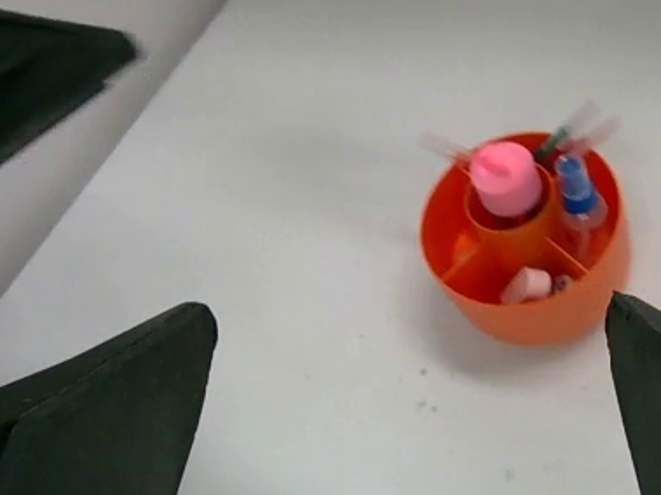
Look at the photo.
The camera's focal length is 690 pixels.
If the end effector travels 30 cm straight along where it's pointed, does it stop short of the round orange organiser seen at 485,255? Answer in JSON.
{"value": false}
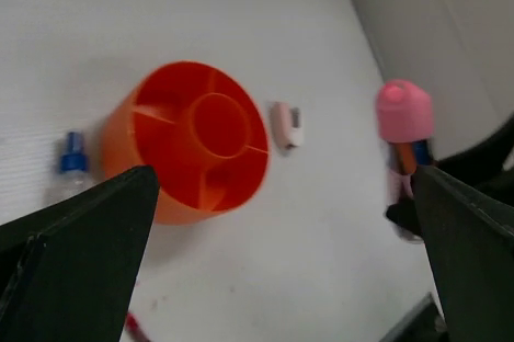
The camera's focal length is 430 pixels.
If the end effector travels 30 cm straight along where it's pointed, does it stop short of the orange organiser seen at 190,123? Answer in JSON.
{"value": false}
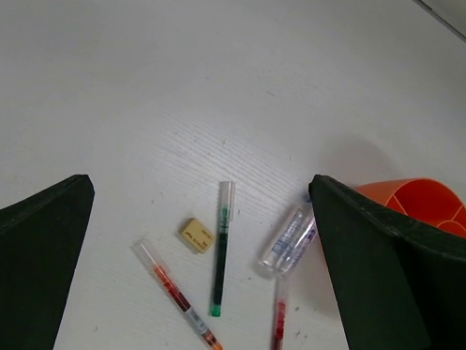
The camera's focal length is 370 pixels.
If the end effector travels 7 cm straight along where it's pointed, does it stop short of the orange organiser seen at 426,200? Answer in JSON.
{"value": true}
